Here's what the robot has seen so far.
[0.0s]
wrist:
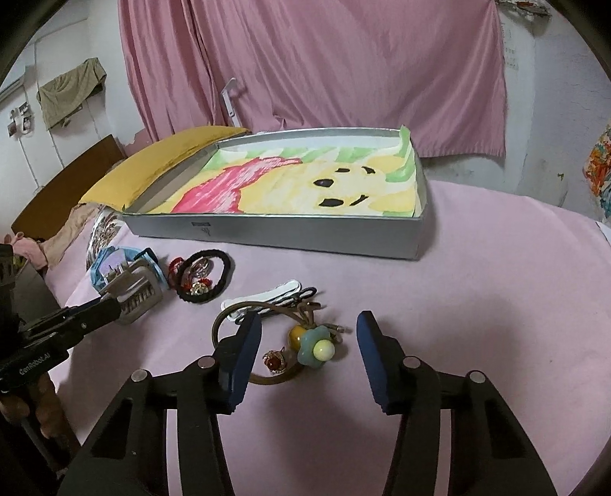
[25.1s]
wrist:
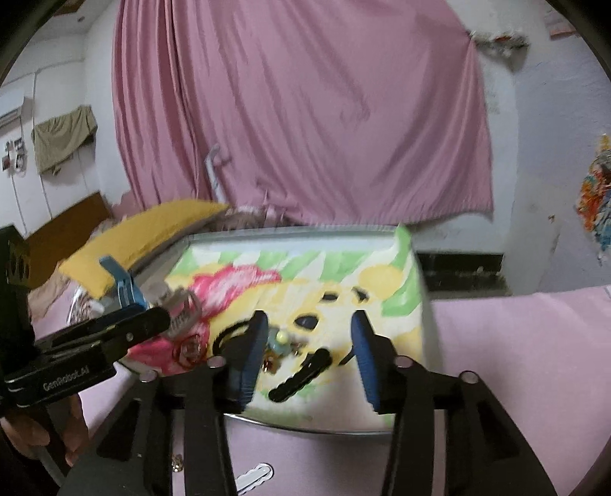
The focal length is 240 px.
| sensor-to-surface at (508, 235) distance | 1.01 m |
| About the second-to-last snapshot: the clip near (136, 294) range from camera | 0.16 m |
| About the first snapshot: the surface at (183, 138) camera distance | 0.70 m |
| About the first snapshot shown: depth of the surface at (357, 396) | 0.10 m |
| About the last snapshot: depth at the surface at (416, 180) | 1.05 m |
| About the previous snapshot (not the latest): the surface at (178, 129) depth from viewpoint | 1.46 m |
